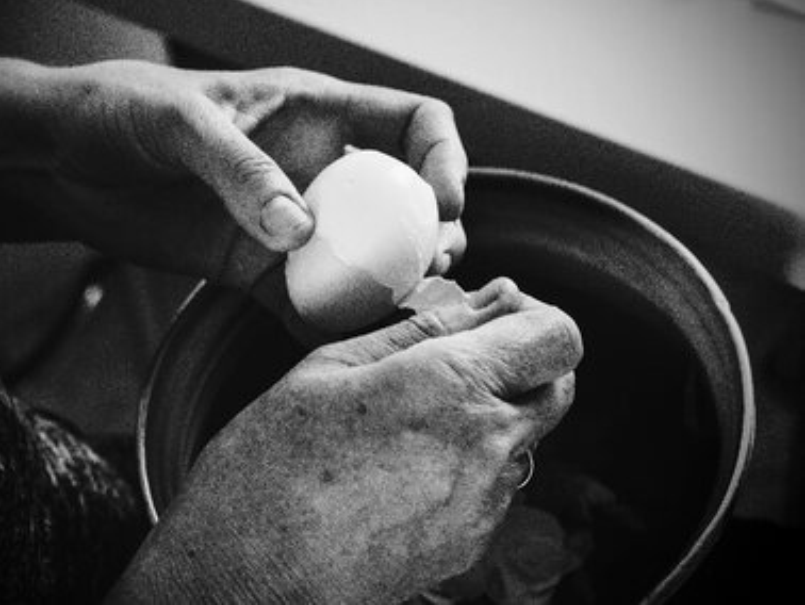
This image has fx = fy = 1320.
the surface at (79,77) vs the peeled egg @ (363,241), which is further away The surface at (79,77) is the more distant one.
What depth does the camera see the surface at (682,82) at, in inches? Approximately 19.4 inches.
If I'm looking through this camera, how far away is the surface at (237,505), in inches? Its depth is about 14.4 inches.
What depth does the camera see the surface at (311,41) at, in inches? That's 20.5 inches.
